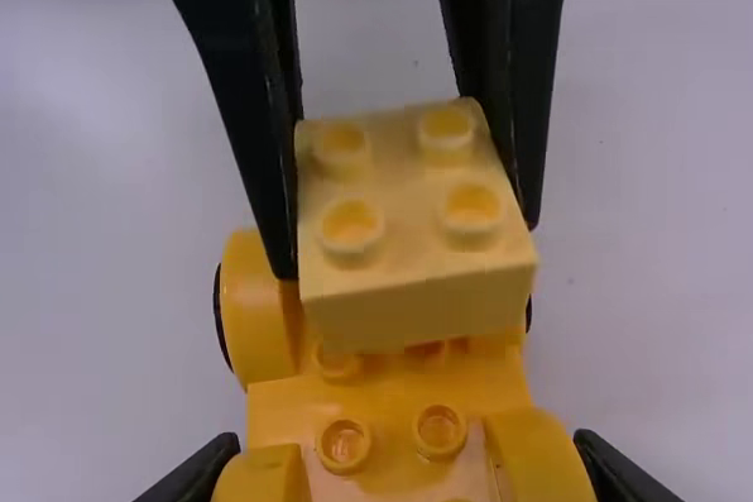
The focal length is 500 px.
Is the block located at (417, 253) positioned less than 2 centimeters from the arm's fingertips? nope
